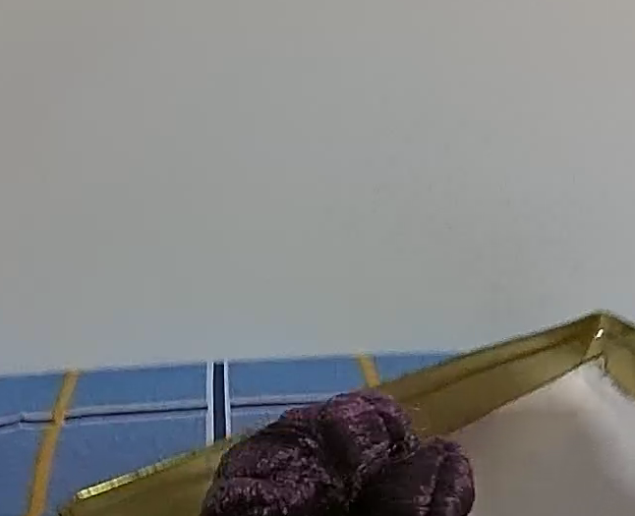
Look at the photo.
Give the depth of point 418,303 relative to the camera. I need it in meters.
Somewhere near 0.344m.

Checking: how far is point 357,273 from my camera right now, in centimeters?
Estimated at 33.1cm.

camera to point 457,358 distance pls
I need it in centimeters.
Looks like 24.3cm.

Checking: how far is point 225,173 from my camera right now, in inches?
About 11.7in from the camera.

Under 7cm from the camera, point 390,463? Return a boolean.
False

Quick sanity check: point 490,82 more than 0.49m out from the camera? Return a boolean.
False

